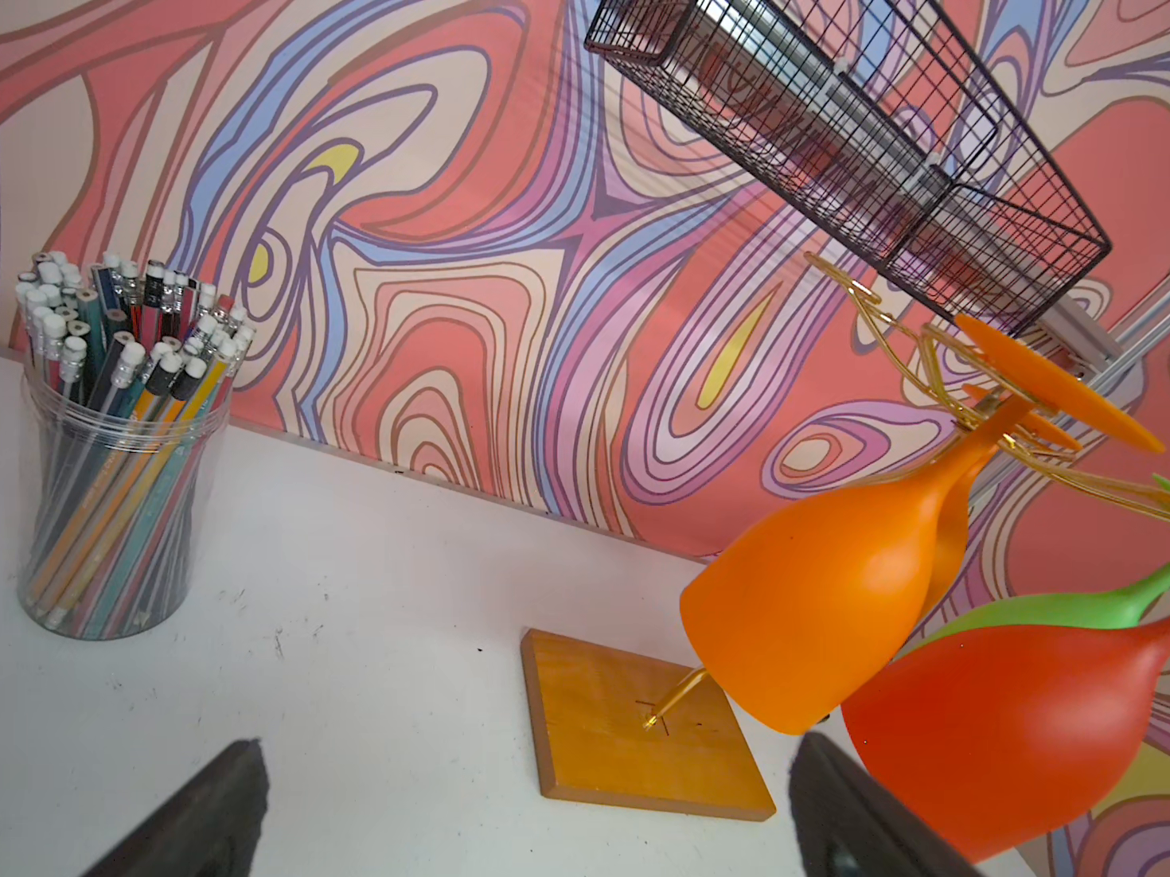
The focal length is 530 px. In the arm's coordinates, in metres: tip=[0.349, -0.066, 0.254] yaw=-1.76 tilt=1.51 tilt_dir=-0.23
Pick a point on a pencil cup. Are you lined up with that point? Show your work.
Pencil cup: pixel (116, 475)
Spot straight below the gripper: below the picture
Gap right in the picture: about -0.145 m
Gap up in the picture: about 0.163 m
Picture right, in the arm's axes = (cos(yaw), sin(yaw)) = (cos(-1.76), sin(-1.76)) = (-0.188, -0.982)
Picture up, in the arm's axes = (-sin(yaw), cos(yaw)) = (0.982, -0.188)
Move = gap right * picture right + gap up * picture up = -0.145 * (-0.188, -0.982) + 0.163 * (0.982, -0.188) = (0.187, 0.112) m
Goal = tip + move = (0.349, -0.066) + (0.187, 0.112) = (0.536, 0.046) m
Length of the move = sqrt(0.187^2 + 0.112^2) = 0.218 m
Lined up (within 0.02 m)? 0.218 >= 0.02, so no
